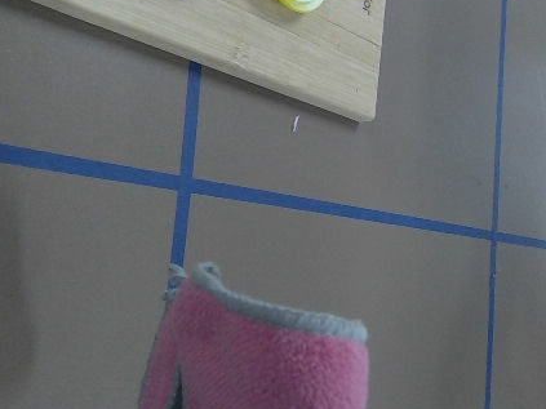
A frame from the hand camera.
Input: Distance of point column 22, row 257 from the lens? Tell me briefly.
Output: Close to 325 mm.
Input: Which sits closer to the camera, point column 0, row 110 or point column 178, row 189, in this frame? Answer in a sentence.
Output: The nearer one is point column 0, row 110.
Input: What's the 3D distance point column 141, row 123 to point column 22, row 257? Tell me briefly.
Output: Estimated: 106 mm.
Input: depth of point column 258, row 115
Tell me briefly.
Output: Around 435 mm.
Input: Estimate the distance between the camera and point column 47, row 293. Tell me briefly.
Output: Roughly 334 mm.
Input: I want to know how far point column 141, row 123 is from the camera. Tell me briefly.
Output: About 373 mm from the camera.
